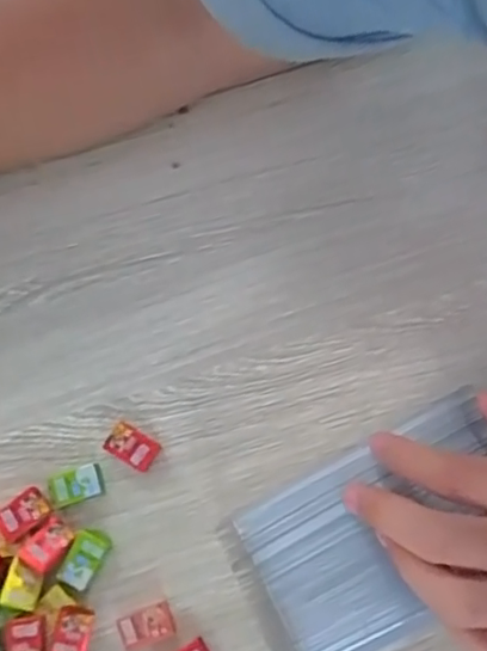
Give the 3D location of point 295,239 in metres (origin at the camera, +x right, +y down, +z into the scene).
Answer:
(0.030, -0.049, 0.390)

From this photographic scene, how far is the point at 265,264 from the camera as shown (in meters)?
0.389

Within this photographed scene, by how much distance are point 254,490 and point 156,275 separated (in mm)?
132

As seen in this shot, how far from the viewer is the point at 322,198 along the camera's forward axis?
1.294 feet

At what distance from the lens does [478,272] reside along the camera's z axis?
0.375 meters

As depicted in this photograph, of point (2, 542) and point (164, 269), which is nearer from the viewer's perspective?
point (2, 542)

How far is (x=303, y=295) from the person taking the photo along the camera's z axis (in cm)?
38.3

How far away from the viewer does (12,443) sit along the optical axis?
0.378m

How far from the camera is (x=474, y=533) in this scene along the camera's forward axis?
0.860 ft

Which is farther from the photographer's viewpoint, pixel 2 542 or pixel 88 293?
pixel 88 293

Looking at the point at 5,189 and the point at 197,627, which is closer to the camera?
the point at 197,627

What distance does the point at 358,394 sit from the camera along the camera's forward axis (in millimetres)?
366

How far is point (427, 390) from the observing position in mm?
362

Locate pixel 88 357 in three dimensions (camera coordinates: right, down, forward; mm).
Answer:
(-85, 18, 385)

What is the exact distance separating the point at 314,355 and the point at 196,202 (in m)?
0.114

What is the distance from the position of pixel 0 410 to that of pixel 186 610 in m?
0.148

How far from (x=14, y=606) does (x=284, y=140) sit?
289mm

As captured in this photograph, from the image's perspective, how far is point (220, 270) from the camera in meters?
0.389

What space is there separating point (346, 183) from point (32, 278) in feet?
0.619

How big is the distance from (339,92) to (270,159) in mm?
58

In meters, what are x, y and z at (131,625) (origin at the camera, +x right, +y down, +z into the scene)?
(-0.055, 0.149, 0.340)
